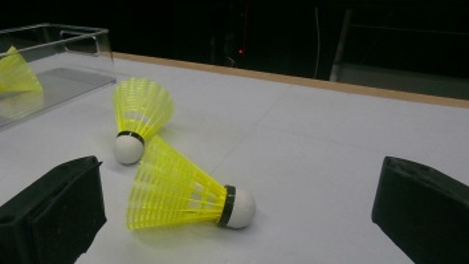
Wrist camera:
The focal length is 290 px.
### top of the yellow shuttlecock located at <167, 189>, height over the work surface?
Its top is 55 millimetres up.

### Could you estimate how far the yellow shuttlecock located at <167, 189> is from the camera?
Its depth is about 181 millimetres.

